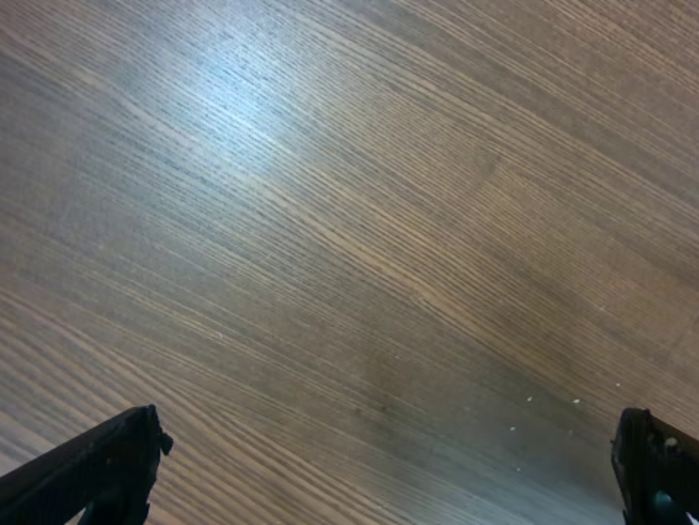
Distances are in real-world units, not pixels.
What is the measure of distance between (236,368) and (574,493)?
234 millimetres

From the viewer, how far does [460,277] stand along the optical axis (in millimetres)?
285

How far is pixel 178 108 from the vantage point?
0.915 feet

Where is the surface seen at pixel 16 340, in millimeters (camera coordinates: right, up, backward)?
(-198, -47, -297)

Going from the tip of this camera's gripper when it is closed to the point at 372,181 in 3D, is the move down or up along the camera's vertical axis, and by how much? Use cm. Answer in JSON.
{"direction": "up", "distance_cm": 8.2}

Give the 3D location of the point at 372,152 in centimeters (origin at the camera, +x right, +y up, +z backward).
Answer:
(1.4, 6.5, -27.8)

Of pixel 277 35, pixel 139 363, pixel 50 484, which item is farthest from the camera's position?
pixel 139 363

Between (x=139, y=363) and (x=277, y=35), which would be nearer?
(x=277, y=35)

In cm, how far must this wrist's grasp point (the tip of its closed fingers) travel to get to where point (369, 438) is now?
21.7

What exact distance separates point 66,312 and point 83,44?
0.507 feet

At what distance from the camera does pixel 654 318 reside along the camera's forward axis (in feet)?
0.929

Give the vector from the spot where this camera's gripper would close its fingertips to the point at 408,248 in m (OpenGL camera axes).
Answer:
(0.029, 0.042, -0.189)

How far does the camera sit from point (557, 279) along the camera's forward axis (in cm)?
28.3

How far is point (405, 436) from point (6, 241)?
265 millimetres

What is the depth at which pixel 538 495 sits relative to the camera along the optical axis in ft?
0.980

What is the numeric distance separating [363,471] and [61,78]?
0.293 m

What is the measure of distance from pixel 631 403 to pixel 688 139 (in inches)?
6.68

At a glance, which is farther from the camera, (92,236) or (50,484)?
(92,236)

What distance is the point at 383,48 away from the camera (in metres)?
0.271

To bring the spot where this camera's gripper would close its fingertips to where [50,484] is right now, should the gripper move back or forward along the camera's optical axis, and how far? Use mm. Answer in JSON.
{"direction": "back", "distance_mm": 25}

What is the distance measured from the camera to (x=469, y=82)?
0.892 ft

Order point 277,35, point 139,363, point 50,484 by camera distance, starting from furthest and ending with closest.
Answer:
point 139,363 → point 277,35 → point 50,484

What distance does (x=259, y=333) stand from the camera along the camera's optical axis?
0.292 meters

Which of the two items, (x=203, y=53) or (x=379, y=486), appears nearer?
(x=203, y=53)

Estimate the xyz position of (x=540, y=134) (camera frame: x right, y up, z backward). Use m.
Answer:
(0.115, 0.076, -0.274)

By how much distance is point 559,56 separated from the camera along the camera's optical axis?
26.8 centimetres

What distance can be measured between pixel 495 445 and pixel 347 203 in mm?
180
